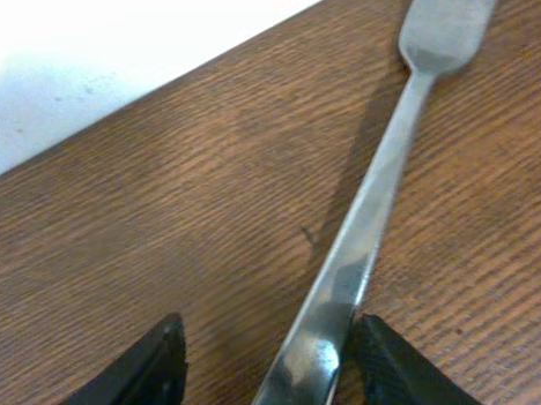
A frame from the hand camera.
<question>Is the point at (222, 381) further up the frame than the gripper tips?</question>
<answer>No.</answer>
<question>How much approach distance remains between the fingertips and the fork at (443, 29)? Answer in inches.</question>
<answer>2.6in.</answer>
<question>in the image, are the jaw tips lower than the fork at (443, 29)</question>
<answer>Yes.</answer>
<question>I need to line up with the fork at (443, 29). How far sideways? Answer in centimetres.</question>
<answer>Best guess: 5.8cm right.</answer>
